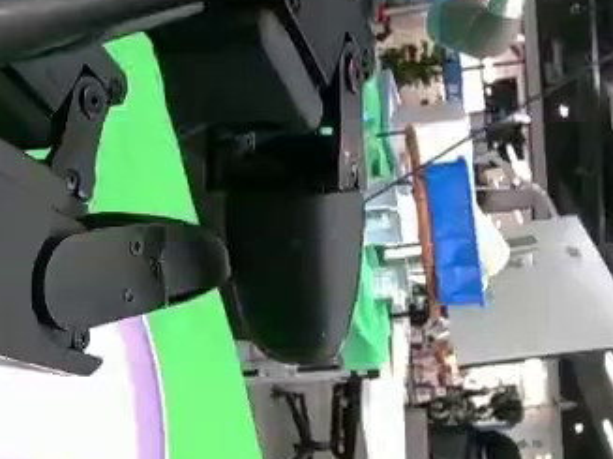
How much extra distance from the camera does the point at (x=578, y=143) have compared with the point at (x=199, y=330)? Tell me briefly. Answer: 18.0 feet behind.
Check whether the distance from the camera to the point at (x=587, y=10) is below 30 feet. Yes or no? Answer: yes
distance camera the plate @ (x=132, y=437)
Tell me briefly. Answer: Close to 1.3 feet.
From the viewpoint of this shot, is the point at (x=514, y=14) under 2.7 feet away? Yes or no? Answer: no
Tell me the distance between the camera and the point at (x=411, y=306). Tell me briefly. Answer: 4.3 feet from the camera.
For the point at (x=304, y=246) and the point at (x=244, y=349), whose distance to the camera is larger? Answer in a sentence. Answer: The point at (x=244, y=349) sits farther back.
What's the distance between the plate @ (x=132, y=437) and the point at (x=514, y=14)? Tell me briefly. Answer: Straight line: 4.7 feet.
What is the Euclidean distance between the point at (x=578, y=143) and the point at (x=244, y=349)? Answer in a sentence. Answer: I'd say 18.0 feet.
